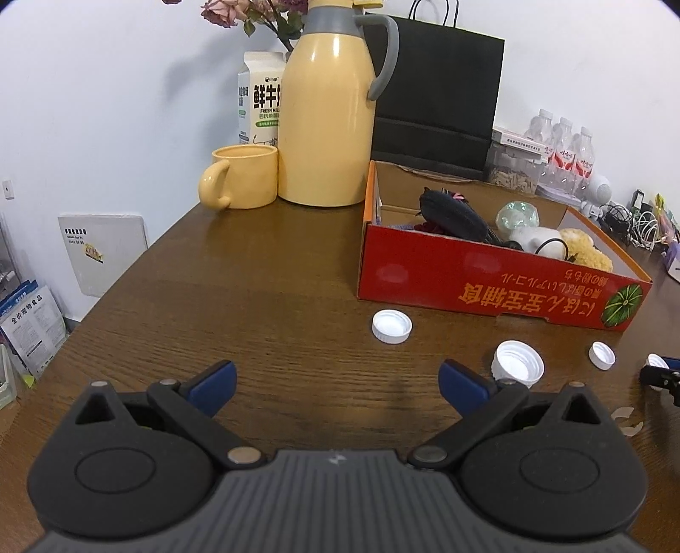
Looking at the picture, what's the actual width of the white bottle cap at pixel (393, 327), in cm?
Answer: Roughly 3.1 cm.
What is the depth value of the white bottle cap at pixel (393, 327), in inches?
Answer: Roughly 9.2 in.
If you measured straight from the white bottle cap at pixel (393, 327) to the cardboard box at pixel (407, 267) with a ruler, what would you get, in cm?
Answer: Roughly 4.8 cm.
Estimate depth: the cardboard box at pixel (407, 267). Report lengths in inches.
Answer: Roughly 9.7 in.
